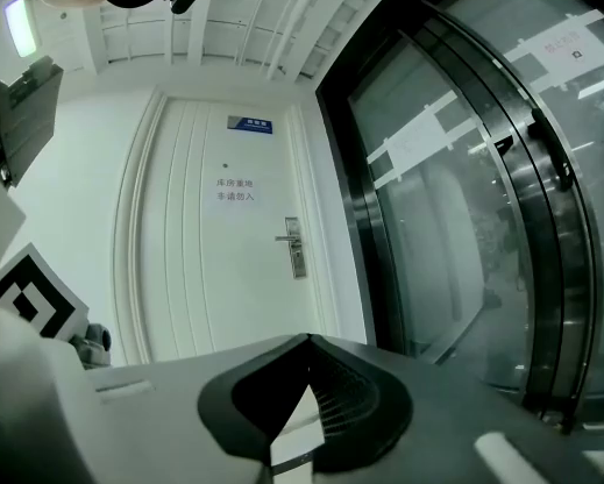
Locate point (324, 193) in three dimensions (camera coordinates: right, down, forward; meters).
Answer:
(0.133, -0.297, 1.049)

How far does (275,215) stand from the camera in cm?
93.0

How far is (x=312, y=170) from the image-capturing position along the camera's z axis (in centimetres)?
103.3

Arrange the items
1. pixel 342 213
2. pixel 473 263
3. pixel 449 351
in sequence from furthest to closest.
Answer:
pixel 342 213 → pixel 449 351 → pixel 473 263

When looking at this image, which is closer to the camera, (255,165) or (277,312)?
(277,312)

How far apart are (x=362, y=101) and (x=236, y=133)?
86.8cm

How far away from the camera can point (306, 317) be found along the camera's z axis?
0.874m

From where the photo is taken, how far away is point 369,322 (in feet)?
3.009

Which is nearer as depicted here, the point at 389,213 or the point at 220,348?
the point at 220,348

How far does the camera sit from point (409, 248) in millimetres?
821

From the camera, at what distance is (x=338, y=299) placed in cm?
92.0

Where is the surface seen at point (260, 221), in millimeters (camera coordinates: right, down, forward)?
(-215, -105, 892)

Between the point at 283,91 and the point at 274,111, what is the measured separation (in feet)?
0.962

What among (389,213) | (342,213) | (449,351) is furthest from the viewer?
(342,213)

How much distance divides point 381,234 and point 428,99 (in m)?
0.776

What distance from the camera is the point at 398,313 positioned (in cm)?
86.4

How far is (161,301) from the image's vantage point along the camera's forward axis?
0.637 m

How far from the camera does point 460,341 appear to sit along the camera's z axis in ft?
1.792

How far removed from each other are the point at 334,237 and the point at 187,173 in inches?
33.92

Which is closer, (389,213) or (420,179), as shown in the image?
(420,179)

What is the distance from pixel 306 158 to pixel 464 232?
3.075 feet

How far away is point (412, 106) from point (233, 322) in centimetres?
139.8

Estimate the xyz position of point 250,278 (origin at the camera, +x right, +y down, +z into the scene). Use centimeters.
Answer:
(-24.5, 17.3, 81.4)
